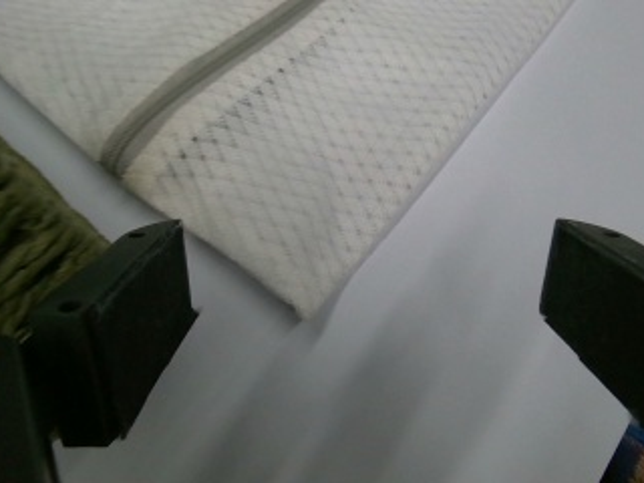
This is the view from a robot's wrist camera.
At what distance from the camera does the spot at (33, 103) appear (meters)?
0.169 meters

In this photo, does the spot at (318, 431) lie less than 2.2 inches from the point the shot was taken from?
No

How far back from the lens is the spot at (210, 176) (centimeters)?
15.9 centimeters

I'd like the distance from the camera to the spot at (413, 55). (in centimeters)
17.5 centimeters

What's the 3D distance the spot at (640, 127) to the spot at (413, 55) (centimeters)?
9.4 centimeters

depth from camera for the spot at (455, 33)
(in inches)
7.1 inches

